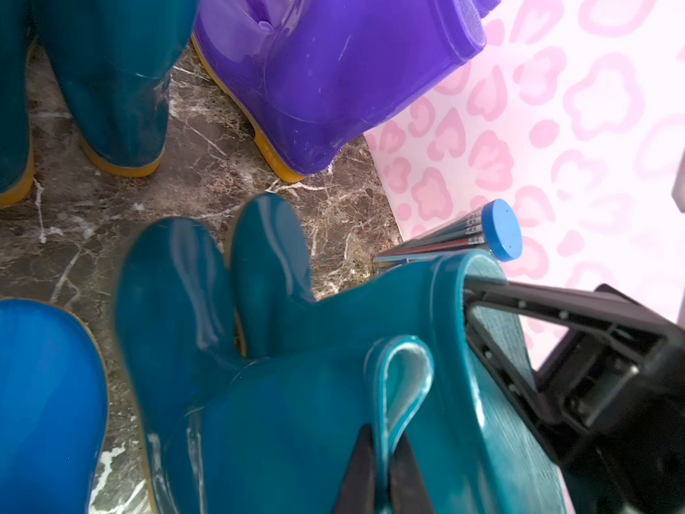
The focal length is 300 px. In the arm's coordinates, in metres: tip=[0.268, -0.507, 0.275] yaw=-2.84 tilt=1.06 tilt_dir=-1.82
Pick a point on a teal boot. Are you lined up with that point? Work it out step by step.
Teal boot: at (114, 43)
Going straight down, the gripper lands at: (182, 410)
Error right in the picture ≈ -0.101 m
Error up in the picture ≈ 0.170 m
Picture right, in the arm's axes = (cos(yaw), sin(yaw)) = (cos(-2.84), sin(-2.84)) = (-0.955, -0.297)
Picture up, in the arm's axes = (-sin(yaw), cos(yaw)) = (0.297, -0.955)
Move = error right × picture right + error up × picture up = -0.101 × (-0.955, -0.297) + 0.170 × (0.297, -0.955) = (0.147, -0.132) m
New position = tip + move = (0.268, -0.507) + (0.147, -0.132) = (0.415, -0.639) m
Distance to move = √(0.147² + (-0.132)²) = 0.198 m
Lined up (within 0.02 m)? 0.198 ≥ 0.02, so no
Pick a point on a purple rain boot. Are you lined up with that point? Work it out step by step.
Purple rain boot: at (320, 66)
Going straight down, the gripper lands at: (182, 410)
Error right in the picture ≈ 0.023 m
Error up in the picture ≈ 0.283 m
Picture right, in the arm's axes = (cos(yaw), sin(yaw)) = (cos(-2.84), sin(-2.84)) = (-0.955, -0.297)
Picture up, in the arm's axes = (-sin(yaw), cos(yaw)) = (0.297, -0.955)
Move = error right × picture right + error up × picture up = 0.023 × (-0.955, -0.297) + 0.283 × (0.297, -0.955) = (0.062, -0.277) m
New position = tip + move = (0.268, -0.507) + (0.062, -0.277) = (0.330, -0.784) m
Distance to move = √(0.062² + (-0.277)²) = 0.284 m
Lined up (within 0.02 m)? 0.284 ≥ 0.02, so no
